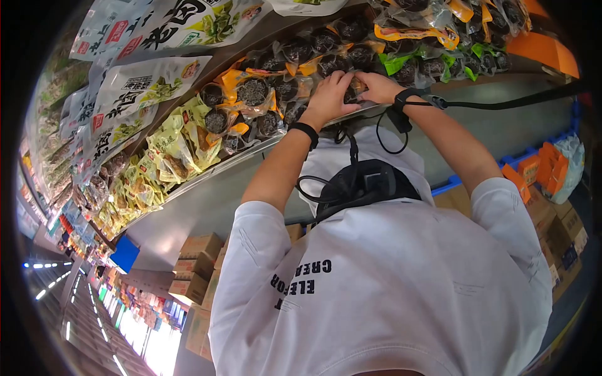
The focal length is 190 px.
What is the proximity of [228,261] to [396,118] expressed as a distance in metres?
0.42

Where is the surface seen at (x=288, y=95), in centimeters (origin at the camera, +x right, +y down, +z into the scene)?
(-6.4, -26.7, 48.6)

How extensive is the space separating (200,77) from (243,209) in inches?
14.34

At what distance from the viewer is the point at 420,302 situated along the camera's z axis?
13.6 cm

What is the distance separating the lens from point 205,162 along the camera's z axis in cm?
56.1

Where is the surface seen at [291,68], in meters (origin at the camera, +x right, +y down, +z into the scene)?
(-0.052, -0.326, 0.433)

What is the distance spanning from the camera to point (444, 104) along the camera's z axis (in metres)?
0.18

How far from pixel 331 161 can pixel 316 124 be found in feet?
0.55

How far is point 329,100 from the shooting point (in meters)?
0.40

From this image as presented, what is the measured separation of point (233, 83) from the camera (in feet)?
1.44

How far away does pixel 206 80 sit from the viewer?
40.1cm

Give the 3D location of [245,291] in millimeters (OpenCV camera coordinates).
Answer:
(-76, 115, 191)

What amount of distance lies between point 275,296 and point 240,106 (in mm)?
509

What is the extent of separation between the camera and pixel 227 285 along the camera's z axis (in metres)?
0.20

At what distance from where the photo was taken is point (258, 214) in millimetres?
267

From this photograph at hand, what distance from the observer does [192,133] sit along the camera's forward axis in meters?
0.50
